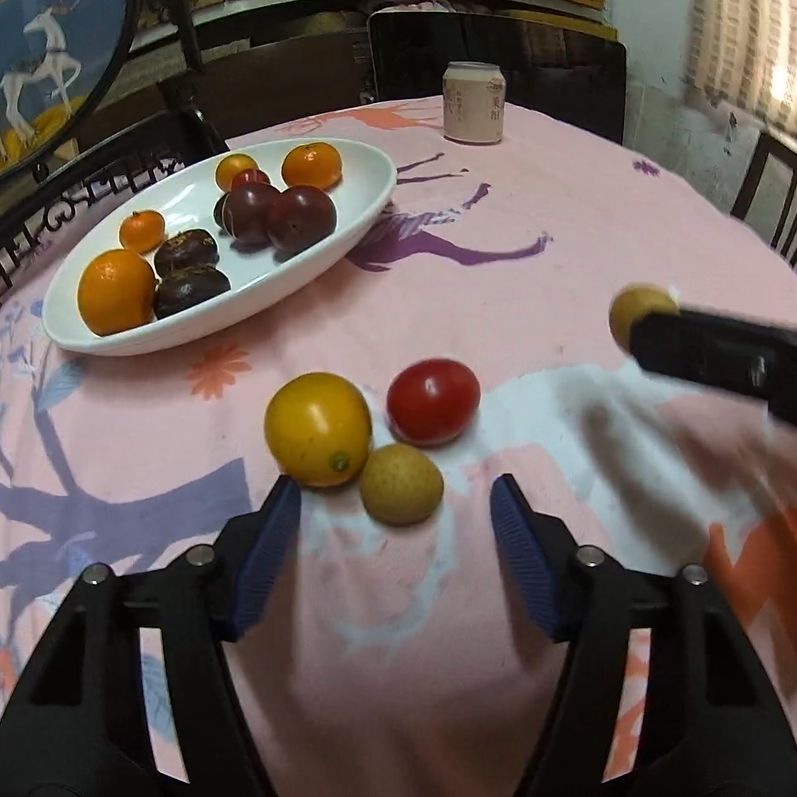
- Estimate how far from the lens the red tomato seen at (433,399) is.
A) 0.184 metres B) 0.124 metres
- B
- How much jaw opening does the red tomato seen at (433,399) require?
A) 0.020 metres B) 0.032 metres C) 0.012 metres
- B
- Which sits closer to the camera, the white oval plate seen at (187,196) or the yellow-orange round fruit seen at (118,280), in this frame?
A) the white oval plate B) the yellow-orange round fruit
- B
